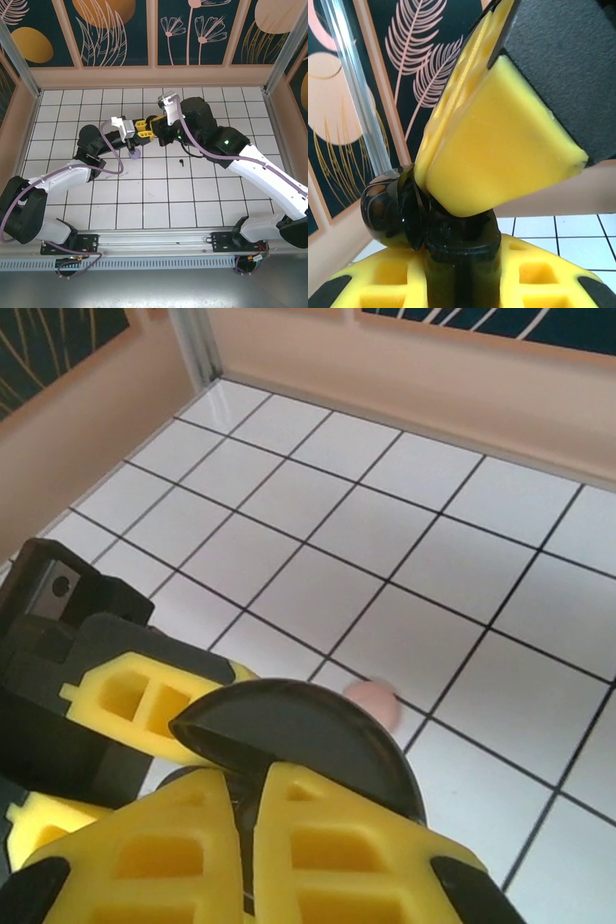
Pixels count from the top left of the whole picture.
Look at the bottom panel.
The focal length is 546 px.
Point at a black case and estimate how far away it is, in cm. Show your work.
Pixel: (303, 738)
Opposite edges: (190, 706), (409, 765)
Apparent size = sqrt((409 - 190)^2 + (765 - 706)^2) = 227 px
Actual size ≈ 3.9 cm
Depth = focal length * actual size / apparent size = 546 * 3.9 / 227 = 9.4 cm
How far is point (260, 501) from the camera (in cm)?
63.0
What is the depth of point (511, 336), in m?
0.516
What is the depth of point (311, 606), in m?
0.528
